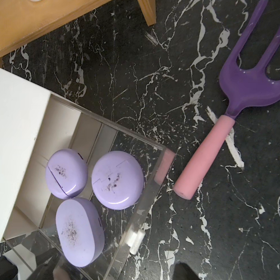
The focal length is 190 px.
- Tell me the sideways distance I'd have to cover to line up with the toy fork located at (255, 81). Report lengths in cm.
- The left/right gap between the gripper fingers and the toy fork located at (255, 81) measures 15.9 centimeters to the right.
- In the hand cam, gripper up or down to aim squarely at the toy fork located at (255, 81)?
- In image space, the end effector points at the toy fork located at (255, 81) after moving up.
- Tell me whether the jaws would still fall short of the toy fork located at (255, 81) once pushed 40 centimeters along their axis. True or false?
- false
